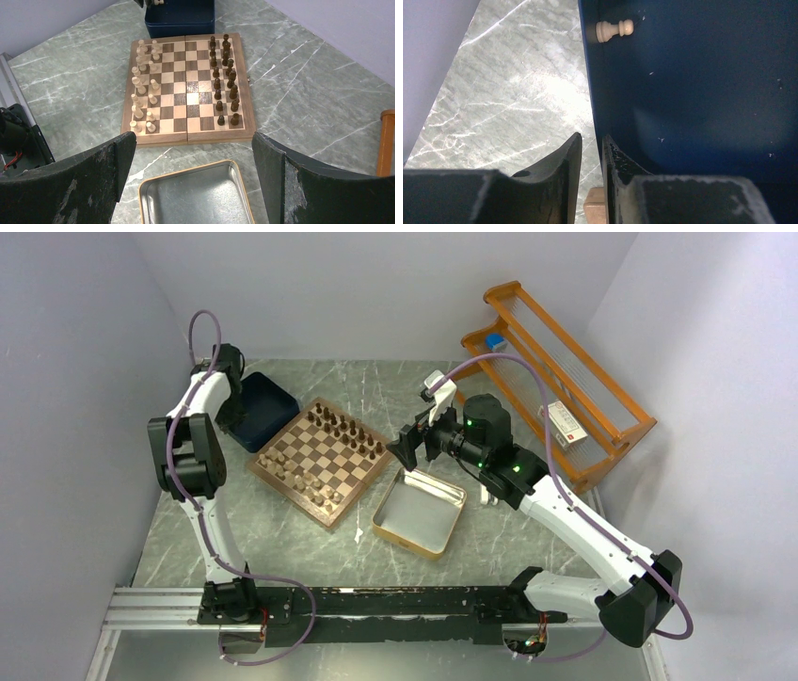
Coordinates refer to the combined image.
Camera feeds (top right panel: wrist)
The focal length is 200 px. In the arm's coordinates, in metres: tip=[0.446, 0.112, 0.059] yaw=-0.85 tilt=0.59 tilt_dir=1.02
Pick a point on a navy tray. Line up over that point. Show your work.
Navy tray: pixel (692, 93)
Where the gripper would land: (597, 127)
Gap right in the image ≈ 0.075 m
Gap up in the image ≈ 0.027 m
Image right, in the arm's axes = (cos(yaw), sin(yaw)) = (cos(-0.85), sin(-0.85)) = (0.660, -0.751)
Image up, in the arm's axes = (-sin(yaw), cos(yaw)) = (0.751, 0.660)
Move = gap right × image right + gap up × image up = 0.075 × (0.660, -0.751) + 0.027 × (0.751, 0.660) = (0.070, -0.039) m
Goal = tip + move = (0.446, 0.112) + (0.070, -0.039) = (0.516, 0.073) m
Distance to move = √(0.070² + (-0.039)²) = 0.080 m
Already lined up (within 0.02 m)? 0.080 ≥ 0.02, so no
